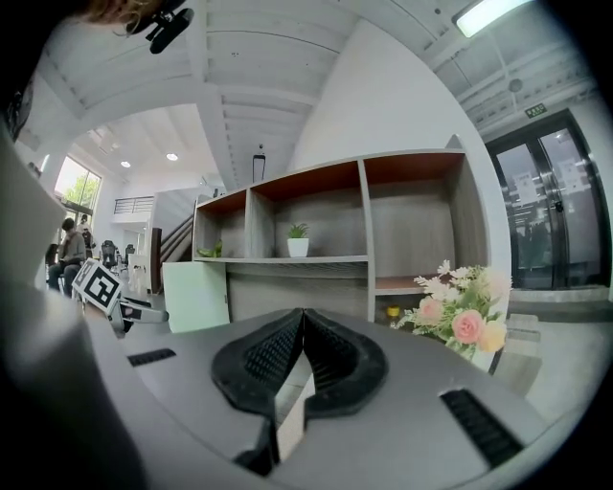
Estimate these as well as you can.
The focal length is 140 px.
I want the one farther from the camera, pixel 352,308 or pixel 201,209. -> Pixel 201,209
If you stretched a string from pixel 261,259 straight to pixel 301,130, how long would it be? -> 2.239 m
What is the true 3D distance from pixel 178,175 to pixel 281,245? -> 5.421 m
How far is pixel 281,245 from me, looking through this camera? -> 0.489 m
What is the distance between the camera and pixel 261,259? -> 0.350 m
How far from the camera would you say pixel 178,175 is? -> 3.483 m
